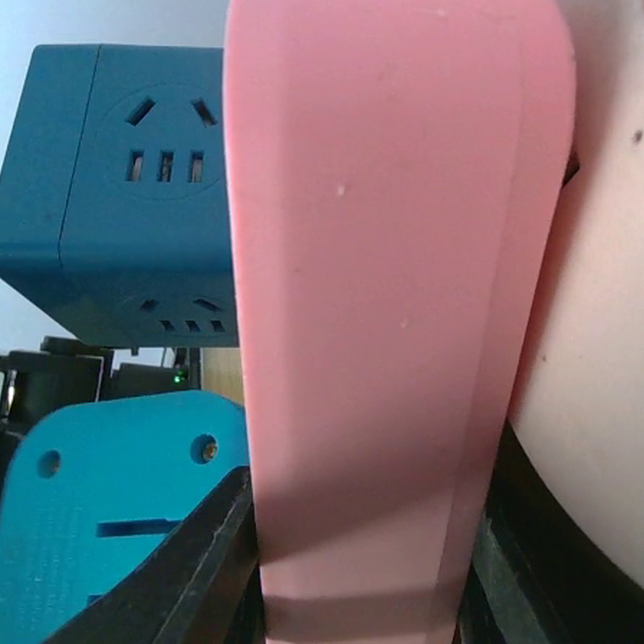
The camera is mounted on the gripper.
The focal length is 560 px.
> Sorting the salmon-pink triangular socket at (397, 108) and the dark blue cube adapter at (107, 230) by pixel x in descending order, which comes first, the salmon-pink triangular socket at (397, 108) or the dark blue cube adapter at (107, 230)?
the salmon-pink triangular socket
> If a laser dot intended for the salmon-pink triangular socket at (397, 108) fell on the dark blue cube adapter at (107, 230), would the dot be off to the right or left of where it should be?
left
> If depth keying removed only the more distant of the salmon-pink triangular socket at (397, 108) and the dark blue cube adapter at (107, 230), would the dark blue cube adapter at (107, 230) disappear from the picture?
yes
